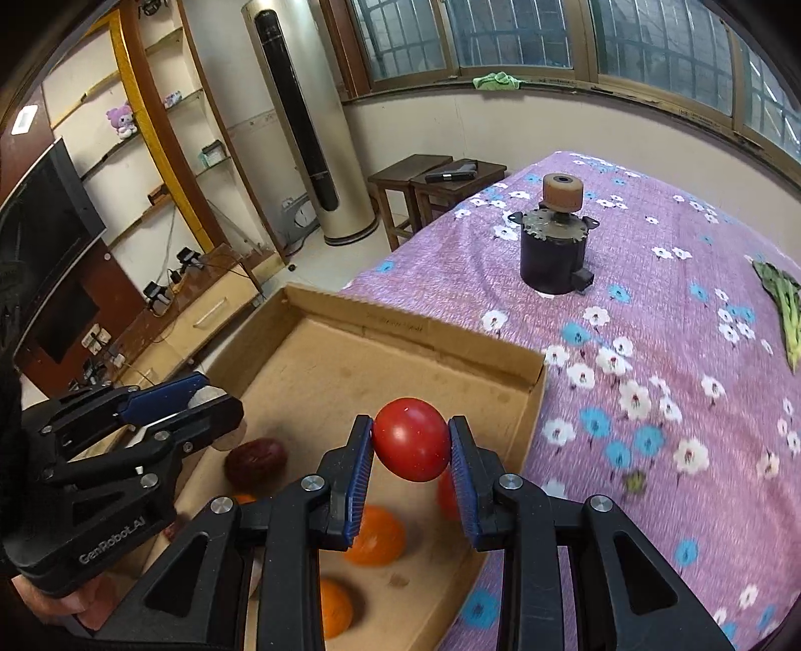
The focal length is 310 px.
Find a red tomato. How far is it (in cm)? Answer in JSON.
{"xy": [412, 441], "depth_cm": 10.3}
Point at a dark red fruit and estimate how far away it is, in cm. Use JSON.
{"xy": [256, 461], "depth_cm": 15.5}
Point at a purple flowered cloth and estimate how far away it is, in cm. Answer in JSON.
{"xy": [651, 401], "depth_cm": 14.7}
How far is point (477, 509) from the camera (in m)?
0.07
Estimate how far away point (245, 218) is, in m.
1.63
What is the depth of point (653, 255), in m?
0.24
